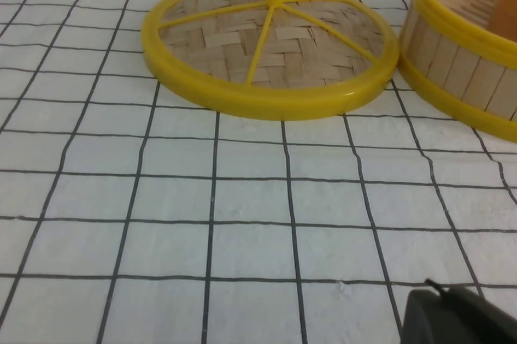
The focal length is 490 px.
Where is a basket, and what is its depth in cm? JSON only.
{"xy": [489, 80], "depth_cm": 35.0}
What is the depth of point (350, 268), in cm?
27.0
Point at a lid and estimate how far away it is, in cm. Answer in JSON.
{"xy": [270, 48], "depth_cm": 38.3}
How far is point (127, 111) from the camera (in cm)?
36.0
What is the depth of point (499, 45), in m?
0.33
